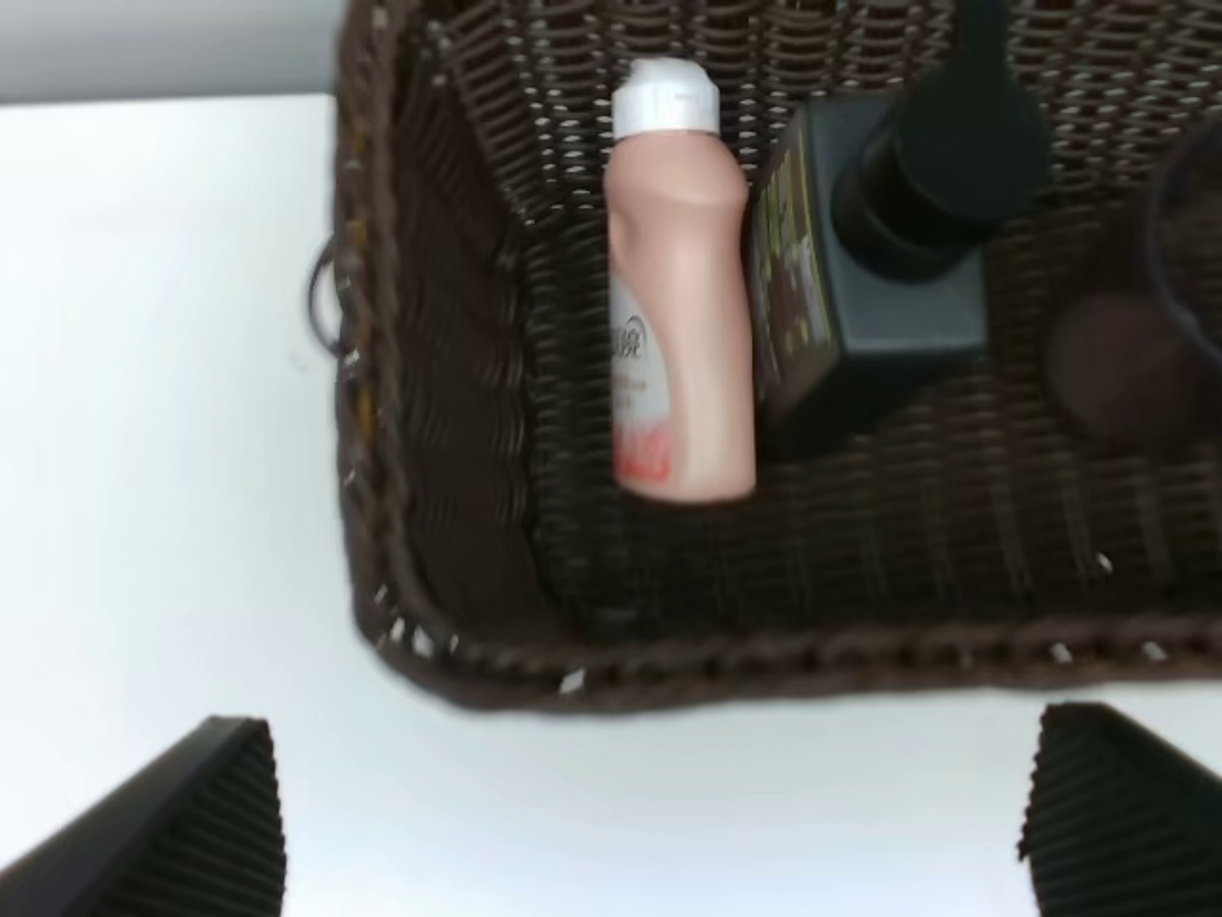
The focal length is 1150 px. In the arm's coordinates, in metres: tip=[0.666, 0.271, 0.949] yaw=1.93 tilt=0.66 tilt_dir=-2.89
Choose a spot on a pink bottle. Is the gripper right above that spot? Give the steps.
Pink bottle: pixel (676, 287)
Spot straight below the gripper: (574, 762)
Gap right in the image: about 0.022 m
Gap up in the image: about 0.109 m
Image right, in the arm's axes = (cos(yaw), sin(yaw)) = (cos(1.93), sin(1.93)) = (-0.352, 0.936)
Image up, in the arm's axes = (-sin(yaw), cos(yaw)) = (-0.936, -0.352)
Move = gap right * image right + gap up * image up = 0.022 * (-0.352, 0.936) + 0.109 * (-0.936, -0.352) = (-0.110, -0.018) m
New position = tip + move = (0.666, 0.271) + (-0.110, -0.018) = (0.556, 0.253) m
Length of the move = sqrt((-0.110)^2 + (-0.018)^2) = 0.111 m
Lined up (within 0.02 m)? 0.111 >= 0.02, so no
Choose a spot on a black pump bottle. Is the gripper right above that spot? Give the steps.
Black pump bottle: pixel (879, 232)
Spot straight below the gripper: (574, 762)
Gap right in the image: about 0.054 m
Gap up in the image: about 0.099 m
Image right, in the arm's axes = (cos(yaw), sin(yaw)) = (cos(1.93), sin(1.93)) = (-0.352, 0.936)
Image up, in the arm's axes = (-sin(yaw), cos(yaw)) = (-0.936, -0.352)
Move = gap right * image right + gap up * image up = 0.054 * (-0.352, 0.936) + 0.099 * (-0.936, -0.352) = (-0.112, 0.016) m
New position = tip + move = (0.666, 0.271) + (-0.112, 0.016) = (0.554, 0.287) m
Length of the move = sqrt((-0.112)^2 + 0.016^2) = 0.113 m
Lined up (within 0.02 m)? 0.113 >= 0.02, so no
